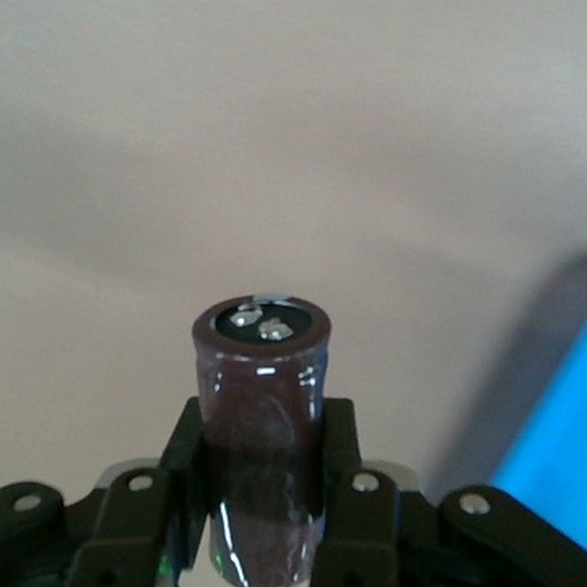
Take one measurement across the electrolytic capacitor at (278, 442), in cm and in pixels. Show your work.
Physical span ≈ 2.4 cm
Edges: (207, 442), (321, 442)
Span in the image = 321 - 207 = 114 px
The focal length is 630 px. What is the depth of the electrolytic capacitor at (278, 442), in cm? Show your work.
Depth = focal length · physical span / span in the image = 630 · 2.4 / 114 = 13.3 cm
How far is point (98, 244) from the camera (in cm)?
29.3
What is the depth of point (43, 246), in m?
0.293
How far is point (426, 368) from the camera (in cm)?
31.3
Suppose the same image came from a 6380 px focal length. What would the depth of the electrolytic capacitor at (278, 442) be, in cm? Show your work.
Depth = focal length · physical span / span in the image = 6380 · 2.4 / 114 = 134.3 cm
